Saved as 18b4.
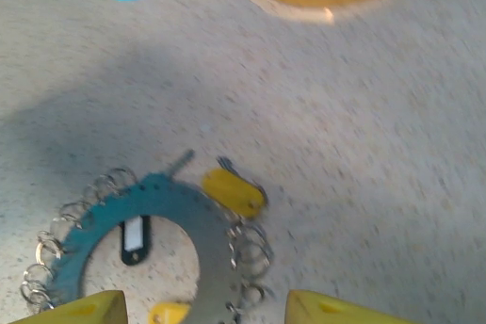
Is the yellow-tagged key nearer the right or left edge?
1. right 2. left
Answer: 2.
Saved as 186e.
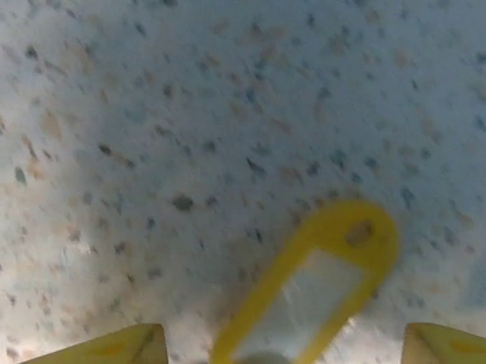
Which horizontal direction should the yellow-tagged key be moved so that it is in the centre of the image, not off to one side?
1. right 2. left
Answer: 2.
